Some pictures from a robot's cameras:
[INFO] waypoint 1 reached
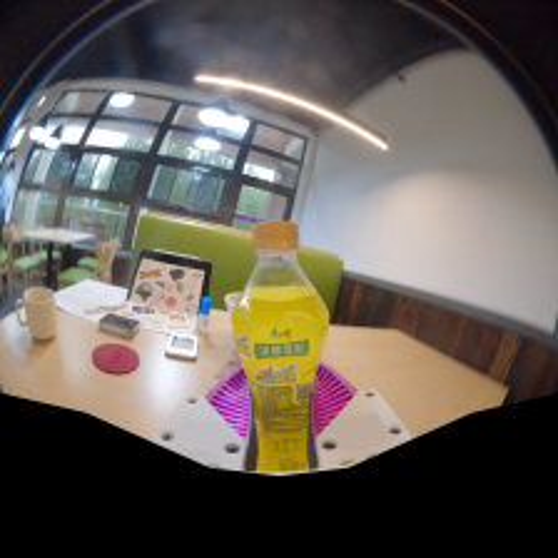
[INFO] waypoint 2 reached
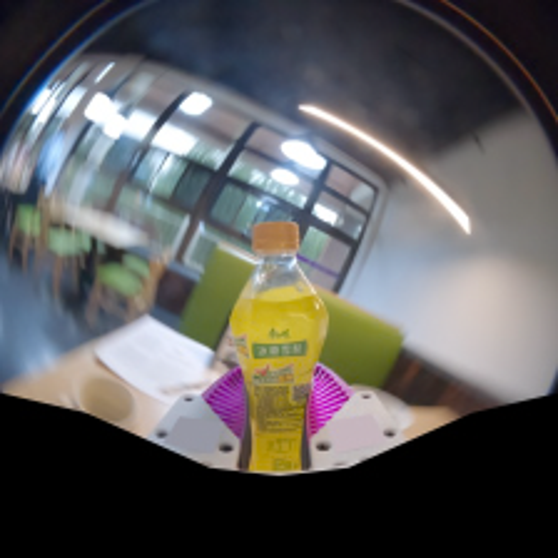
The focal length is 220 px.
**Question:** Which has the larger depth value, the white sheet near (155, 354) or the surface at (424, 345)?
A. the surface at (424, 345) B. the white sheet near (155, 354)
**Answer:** A. the surface at (424, 345)

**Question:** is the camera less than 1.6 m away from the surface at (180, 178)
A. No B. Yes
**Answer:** A. No

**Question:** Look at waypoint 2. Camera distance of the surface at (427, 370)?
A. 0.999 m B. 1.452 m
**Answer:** A. 0.999 m

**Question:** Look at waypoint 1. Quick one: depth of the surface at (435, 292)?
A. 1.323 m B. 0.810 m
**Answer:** B. 0.810 m

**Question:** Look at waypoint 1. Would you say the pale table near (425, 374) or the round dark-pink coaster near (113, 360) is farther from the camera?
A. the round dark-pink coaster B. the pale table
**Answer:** B. the pale table

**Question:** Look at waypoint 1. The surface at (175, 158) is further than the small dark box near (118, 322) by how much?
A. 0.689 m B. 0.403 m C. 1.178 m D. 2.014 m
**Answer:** D. 2.014 m

